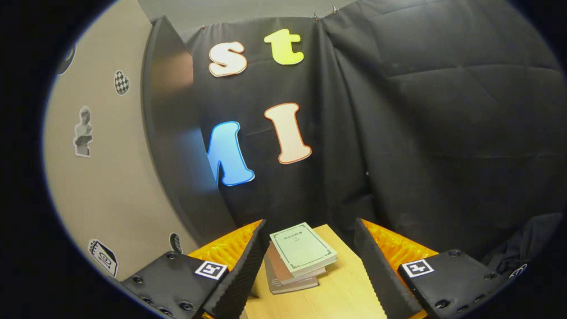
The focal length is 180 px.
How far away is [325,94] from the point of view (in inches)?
31.29

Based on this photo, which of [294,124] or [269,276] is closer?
[269,276]

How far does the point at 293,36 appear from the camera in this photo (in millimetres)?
773

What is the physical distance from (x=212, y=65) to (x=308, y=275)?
42.15 inches

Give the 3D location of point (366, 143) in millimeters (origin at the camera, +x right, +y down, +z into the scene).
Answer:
(353, -76, 709)

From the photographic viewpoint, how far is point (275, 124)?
815 millimetres

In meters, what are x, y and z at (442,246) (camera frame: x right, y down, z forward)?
(0.648, 0.450, 0.448)

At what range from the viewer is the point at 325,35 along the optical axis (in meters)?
0.745

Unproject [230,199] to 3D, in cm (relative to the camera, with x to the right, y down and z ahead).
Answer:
(-25.3, 21.0, 80.0)

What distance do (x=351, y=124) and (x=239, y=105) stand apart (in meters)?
0.527

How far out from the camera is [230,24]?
686 mm

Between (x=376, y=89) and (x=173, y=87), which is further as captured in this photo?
(x=376, y=89)

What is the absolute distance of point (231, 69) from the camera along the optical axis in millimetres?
740

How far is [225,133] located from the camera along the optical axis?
0.749m

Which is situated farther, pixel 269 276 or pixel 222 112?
pixel 222 112

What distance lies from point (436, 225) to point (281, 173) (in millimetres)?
752

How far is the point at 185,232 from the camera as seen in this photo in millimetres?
291

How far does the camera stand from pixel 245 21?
2.316 feet

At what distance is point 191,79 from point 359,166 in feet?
2.687

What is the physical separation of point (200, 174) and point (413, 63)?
0.813 metres

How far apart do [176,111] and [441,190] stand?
0.882 m
